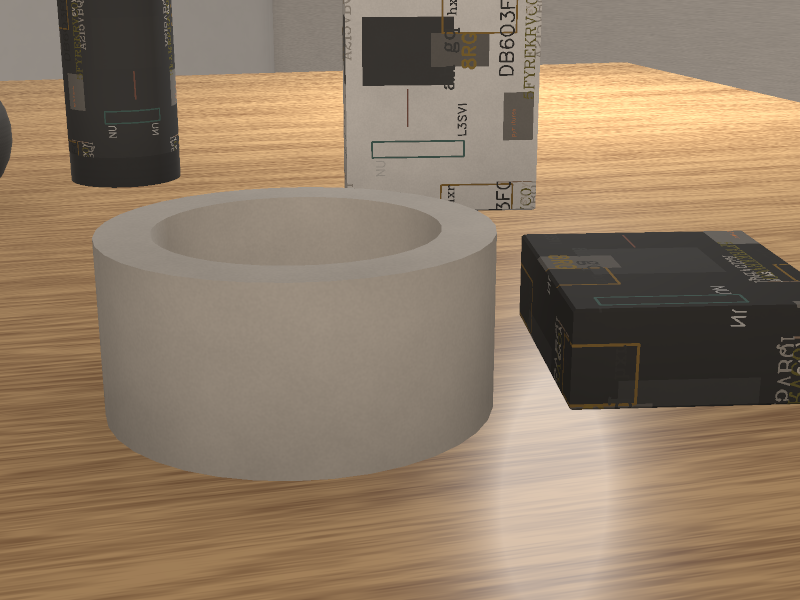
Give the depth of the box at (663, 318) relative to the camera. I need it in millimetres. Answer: 315 mm
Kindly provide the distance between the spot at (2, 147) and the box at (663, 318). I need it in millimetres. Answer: 343 mm
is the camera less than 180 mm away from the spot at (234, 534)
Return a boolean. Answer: false
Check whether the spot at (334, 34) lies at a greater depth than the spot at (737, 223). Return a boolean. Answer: true
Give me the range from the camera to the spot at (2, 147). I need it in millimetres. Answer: 541 mm
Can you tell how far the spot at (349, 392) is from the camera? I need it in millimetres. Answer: 276 mm
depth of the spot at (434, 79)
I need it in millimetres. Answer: 532 mm
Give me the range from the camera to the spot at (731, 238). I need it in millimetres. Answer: 385 mm
